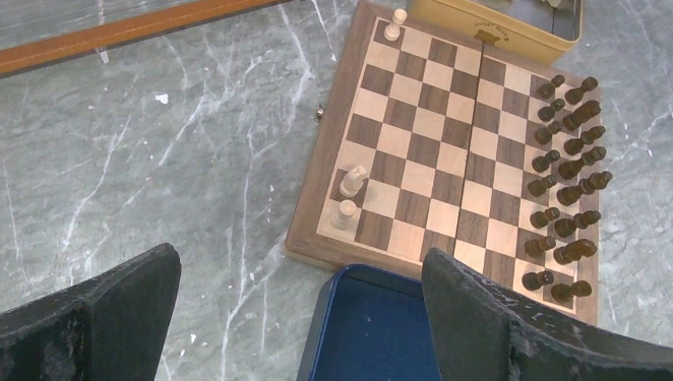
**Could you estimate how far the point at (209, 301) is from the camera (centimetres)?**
~35 cm.

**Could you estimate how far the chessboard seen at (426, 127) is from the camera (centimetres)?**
~43 cm.

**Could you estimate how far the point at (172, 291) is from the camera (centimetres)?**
~14 cm.

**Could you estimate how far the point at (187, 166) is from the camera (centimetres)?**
~39 cm.

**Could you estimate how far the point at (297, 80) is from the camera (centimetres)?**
~45 cm.

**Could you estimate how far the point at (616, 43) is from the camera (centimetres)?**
~58 cm.

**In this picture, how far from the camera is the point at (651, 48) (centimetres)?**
~59 cm.

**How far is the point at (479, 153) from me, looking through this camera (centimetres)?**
~44 cm.

